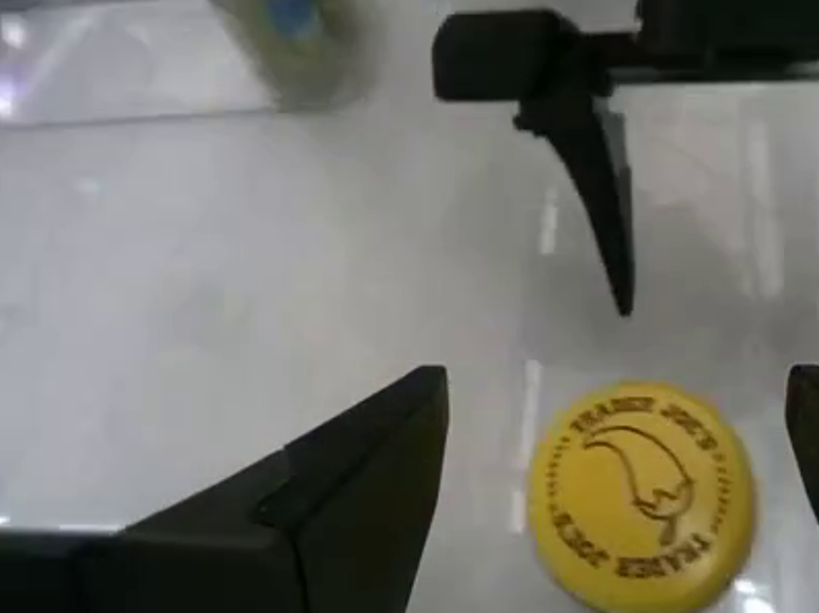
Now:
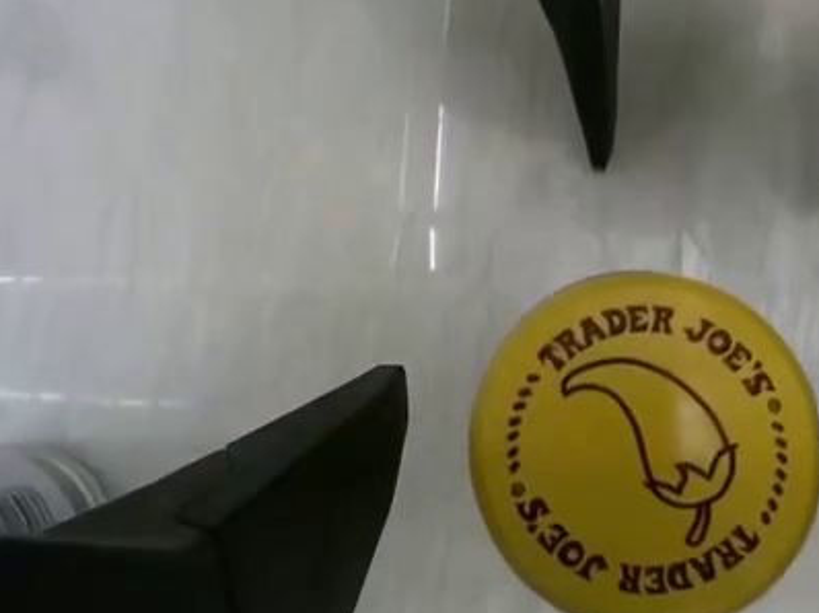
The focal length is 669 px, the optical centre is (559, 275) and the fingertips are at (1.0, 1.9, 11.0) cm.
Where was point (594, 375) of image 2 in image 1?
[603, 436]
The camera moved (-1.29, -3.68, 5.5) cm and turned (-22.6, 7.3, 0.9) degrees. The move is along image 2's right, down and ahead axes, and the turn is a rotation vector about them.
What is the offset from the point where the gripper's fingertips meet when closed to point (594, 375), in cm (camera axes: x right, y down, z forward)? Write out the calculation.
In image 1: (603, 436)
Lens distortion: small
Corrected for the turn = (603, 436) rotated by (22.6, -7.3, -0.9) degrees = (517, 168)
Disparity in y = 168 − 375 = -207 px
Pixels from centre = 168 − 275 = -107 px
Depth = (focal length × move down − pixels from centre × move ahead) / disparity = (669 × (-3.68) − (-107) × 5.5) / (-207) = (-2461.92 − (-588.5)) / (-207) = -1873.42 / (-207) = 9.1 cm
Right of the camera = (x − centre x) × depth / focal length = (594 − 559) × 9.1 / 669 = 0.5 cm
Down from the camera = (y − centre y) × depth / focal length = (375 − 275) × 9.1 / 669 = 1.4 cm
Offset = (right, down, depth) − fingertips = (0.5, 1.4, 9.1) − (1.0, 1.9, 11.0) = (-0.5, -0.5, -1.9) cm
If I closed now, would that point be between the fingertips? maybe
